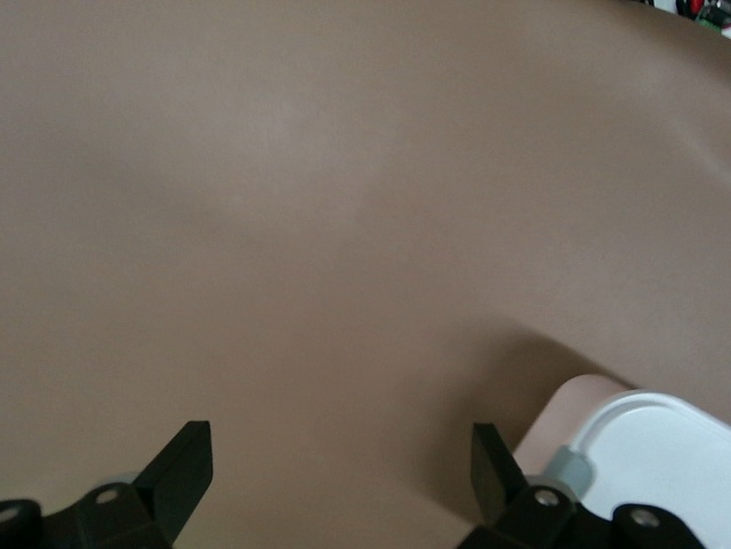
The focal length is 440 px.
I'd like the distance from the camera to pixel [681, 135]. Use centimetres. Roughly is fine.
Somewhere near 50 centimetres.
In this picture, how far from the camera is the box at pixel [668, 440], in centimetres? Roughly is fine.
I'd estimate 39 centimetres.
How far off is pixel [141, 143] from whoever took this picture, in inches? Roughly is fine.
Close to 22 inches.
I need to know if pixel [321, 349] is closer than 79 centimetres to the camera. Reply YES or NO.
YES
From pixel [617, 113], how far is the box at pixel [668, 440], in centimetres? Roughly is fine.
approx 36 centimetres
